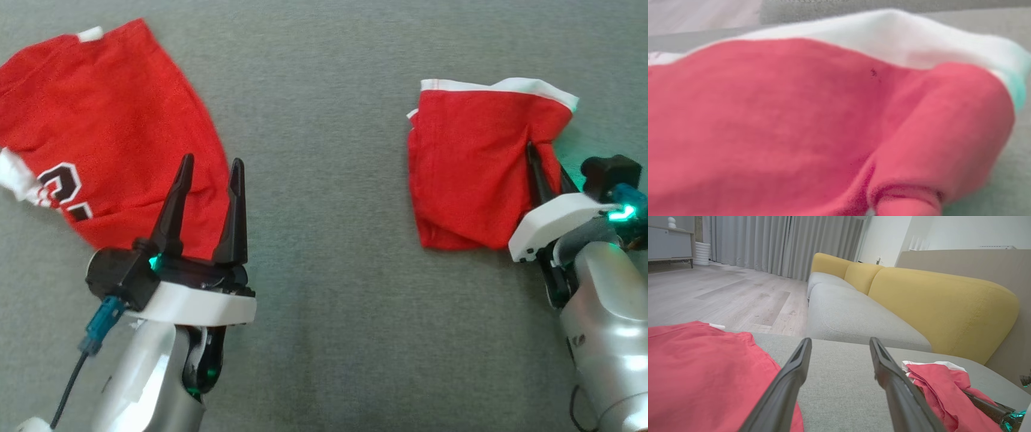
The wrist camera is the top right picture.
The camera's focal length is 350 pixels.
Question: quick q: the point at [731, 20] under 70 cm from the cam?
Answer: no

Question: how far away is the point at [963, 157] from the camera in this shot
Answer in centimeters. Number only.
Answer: 8.7

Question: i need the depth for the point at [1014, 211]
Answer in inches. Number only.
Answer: 3.8

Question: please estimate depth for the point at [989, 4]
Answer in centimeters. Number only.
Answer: 36.1

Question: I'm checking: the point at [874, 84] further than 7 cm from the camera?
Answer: yes

